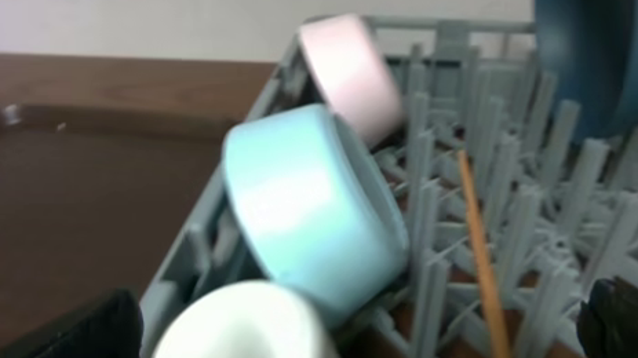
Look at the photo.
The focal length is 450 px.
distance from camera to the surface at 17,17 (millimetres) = 633
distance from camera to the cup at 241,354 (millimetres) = 156
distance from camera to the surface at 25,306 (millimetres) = 296
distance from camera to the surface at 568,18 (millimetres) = 349
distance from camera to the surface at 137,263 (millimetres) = 321
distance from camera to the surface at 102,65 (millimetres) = 619
